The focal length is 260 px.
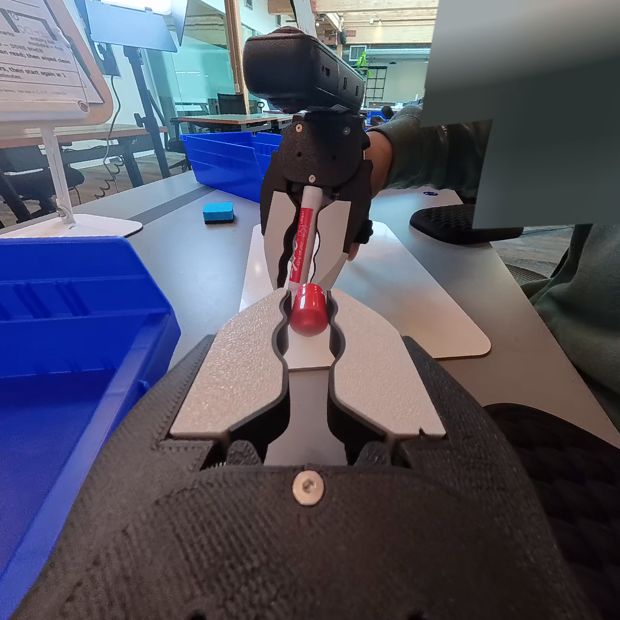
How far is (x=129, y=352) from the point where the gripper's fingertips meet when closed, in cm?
11.1

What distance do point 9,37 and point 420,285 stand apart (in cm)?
53.5

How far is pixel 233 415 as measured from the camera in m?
0.067

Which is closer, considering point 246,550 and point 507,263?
point 246,550

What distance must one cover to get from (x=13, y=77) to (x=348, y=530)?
50.3 centimetres

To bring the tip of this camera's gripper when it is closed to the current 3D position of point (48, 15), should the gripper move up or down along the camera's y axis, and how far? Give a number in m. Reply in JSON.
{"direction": "up", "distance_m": 0.354}

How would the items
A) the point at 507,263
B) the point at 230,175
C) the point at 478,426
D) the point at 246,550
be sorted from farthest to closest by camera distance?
1. the point at 507,263
2. the point at 230,175
3. the point at 478,426
4. the point at 246,550

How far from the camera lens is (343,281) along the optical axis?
31.4cm

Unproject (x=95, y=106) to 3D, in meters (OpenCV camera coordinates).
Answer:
(-0.299, -0.283, 0.361)

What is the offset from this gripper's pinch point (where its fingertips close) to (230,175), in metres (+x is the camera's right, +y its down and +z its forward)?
(-0.173, -0.283, 0.421)

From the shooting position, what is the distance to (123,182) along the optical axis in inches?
125.75

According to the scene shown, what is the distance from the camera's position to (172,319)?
18.9cm

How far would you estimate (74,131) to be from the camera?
1.514 metres

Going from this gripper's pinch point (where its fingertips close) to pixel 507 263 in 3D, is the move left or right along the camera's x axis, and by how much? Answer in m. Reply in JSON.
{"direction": "right", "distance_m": 1.498}

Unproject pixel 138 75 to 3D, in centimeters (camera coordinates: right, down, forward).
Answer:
(-45.0, -61.5, 68.3)

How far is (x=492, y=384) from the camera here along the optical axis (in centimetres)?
20.1

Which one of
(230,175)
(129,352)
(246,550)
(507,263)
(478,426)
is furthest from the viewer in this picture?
(507,263)

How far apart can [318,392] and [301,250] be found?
12.0 centimetres

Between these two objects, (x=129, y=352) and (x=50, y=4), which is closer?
(x=129, y=352)

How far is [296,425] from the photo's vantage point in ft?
0.566

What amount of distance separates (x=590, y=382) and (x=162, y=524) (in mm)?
300

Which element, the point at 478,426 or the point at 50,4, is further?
the point at 50,4

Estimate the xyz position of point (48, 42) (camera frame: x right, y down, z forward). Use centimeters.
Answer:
(-32.0, -32.8, 31.9)

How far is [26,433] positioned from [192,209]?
45.1cm

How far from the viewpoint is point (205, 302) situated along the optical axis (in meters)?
0.275

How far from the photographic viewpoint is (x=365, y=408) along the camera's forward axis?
6.9 cm

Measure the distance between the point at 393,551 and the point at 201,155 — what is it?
2.413 ft
